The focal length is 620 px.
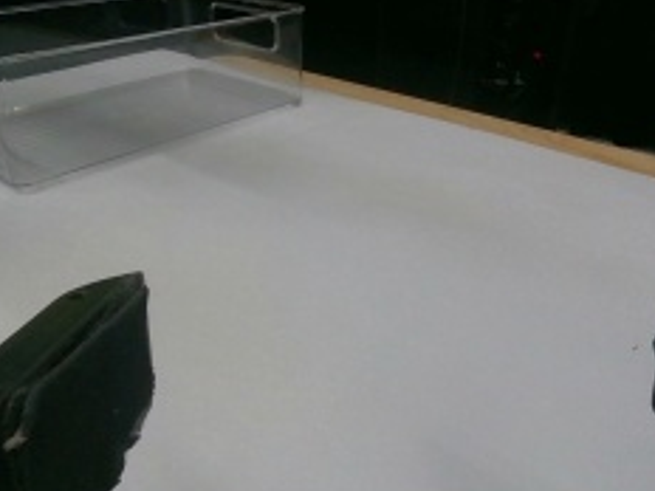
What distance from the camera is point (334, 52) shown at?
1808 millimetres

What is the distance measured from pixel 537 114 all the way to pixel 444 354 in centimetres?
145.2

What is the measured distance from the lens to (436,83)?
1.68 m

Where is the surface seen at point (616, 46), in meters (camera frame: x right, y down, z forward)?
(0.658, -0.452, 1.395)

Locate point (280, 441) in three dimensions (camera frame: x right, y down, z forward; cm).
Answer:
(-1.6, 6.7, 20.7)

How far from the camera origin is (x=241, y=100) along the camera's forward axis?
0.48m

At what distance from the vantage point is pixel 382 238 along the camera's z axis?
33.1cm

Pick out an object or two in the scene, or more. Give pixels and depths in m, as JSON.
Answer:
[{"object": "bin", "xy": [94, 69], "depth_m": 0.380}]

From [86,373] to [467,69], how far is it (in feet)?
5.47

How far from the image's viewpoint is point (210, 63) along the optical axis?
0.44 meters

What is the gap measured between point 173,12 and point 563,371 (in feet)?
1.56

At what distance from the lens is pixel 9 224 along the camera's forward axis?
1.117 ft

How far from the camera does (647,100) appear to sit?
1400mm

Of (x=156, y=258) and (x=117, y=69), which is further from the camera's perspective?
(x=117, y=69)

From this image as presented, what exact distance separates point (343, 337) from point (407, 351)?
0.03 m

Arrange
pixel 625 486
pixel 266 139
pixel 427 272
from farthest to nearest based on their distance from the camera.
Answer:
1. pixel 266 139
2. pixel 427 272
3. pixel 625 486

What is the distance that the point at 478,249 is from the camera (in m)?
0.32

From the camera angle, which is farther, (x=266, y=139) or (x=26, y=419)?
(x=266, y=139)
